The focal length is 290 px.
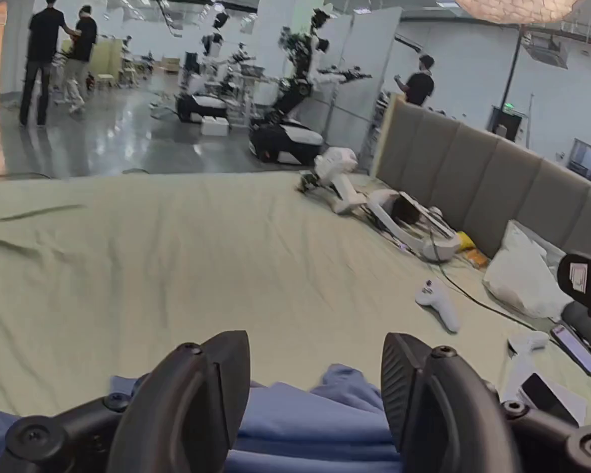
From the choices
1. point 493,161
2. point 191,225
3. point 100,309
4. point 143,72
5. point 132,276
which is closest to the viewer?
point 100,309

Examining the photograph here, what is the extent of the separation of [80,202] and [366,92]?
278.7cm

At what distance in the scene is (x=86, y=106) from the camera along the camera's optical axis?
358.2 centimetres

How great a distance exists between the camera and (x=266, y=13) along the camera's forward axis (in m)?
4.469

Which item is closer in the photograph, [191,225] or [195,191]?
[191,225]

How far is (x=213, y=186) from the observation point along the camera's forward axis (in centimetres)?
83.5

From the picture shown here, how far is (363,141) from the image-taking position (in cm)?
278.6

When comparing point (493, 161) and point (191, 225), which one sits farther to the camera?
point (493, 161)

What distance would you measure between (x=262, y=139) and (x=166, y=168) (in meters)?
0.906

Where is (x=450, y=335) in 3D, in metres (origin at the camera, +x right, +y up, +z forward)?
(0.291, -0.195, 0.470)

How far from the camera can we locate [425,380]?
7.0 cm

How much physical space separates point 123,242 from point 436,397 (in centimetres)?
59.9

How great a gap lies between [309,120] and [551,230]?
3824 mm

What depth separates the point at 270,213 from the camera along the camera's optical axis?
75.3 cm

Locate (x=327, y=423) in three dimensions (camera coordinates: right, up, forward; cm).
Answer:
(2.7, -18.3, 24.0)

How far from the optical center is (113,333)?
13.72 inches

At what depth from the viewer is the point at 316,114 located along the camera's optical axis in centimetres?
374.3

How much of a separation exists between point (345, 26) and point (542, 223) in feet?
11.420

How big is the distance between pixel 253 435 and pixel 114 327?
0.262 m

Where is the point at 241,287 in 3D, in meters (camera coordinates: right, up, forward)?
(-0.096, -0.090, 0.495)

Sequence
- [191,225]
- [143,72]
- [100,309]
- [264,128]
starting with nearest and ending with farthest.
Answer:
[100,309] < [191,225] < [264,128] < [143,72]

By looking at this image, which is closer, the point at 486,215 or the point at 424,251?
the point at 424,251

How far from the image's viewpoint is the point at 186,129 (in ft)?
10.670
